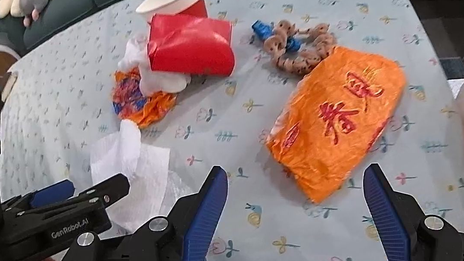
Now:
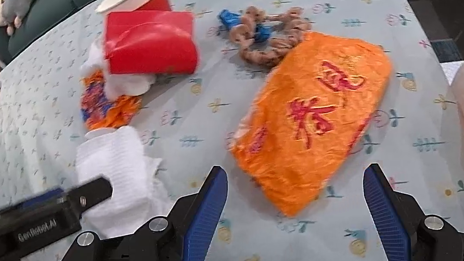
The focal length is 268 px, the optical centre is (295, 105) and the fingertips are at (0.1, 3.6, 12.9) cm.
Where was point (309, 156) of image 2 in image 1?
[336, 151]
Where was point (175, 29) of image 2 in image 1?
[214, 35]
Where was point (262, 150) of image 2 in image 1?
[294, 145]
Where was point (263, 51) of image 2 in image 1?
[294, 60]
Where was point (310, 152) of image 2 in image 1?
[337, 147]
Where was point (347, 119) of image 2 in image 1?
[368, 122]
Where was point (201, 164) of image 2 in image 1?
[236, 157]
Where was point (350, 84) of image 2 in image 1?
[372, 92]
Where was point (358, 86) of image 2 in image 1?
[378, 94]
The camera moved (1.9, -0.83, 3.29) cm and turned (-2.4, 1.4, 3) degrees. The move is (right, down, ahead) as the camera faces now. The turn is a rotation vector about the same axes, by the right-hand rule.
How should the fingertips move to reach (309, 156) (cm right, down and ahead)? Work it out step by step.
Same point in image 1: (336, 151)
Lens distortion: small
Corrected for the turn = (336, 151) rotated by (2.4, -1.4, -3) degrees = (331, 137)
Shift in x = 331 - 309 = 22 px
Pixels from centre = 331 - 295 = 36 px
Depth = (focal length * move right - pixels from centre * move ahead) / shift = (268 * 1.9 - 36 * 3.29) / 22 = (509.2 - 118.44) / 22 = 390.76 / 22 = 17.8 cm
Right of the camera = (x - centre x) * depth / focal length = (309 - 295) * 17.8 / 268 = 0.9 cm
Down from the camera = (y - centre y) * depth / focal length = (156 - 105) * 17.8 / 268 = 3.4 cm
Offset = (right, down, depth) - fingertips = (0.9, 3.4, 17.8) - (0.1, 3.6, 12.9) = (0.8, -0.2, 4.9) cm
If I closed now, would that point be between the fingertips? no
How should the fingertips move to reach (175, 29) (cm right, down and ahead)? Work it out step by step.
Same point in image 1: (214, 35)
Lens distortion: too large to triangulate
Estimated depth ~ 22.9 cm
Right of the camera ~ -11.5 cm
Down from the camera ~ -7.2 cm
Offset = (right, down, depth) - fingertips = (-11.5, -7.2, 22.9) - (0.1, 3.6, 12.9) = (-11.6, -10.8, 10.0) cm
If I closed now, would that point be between the fingertips? no
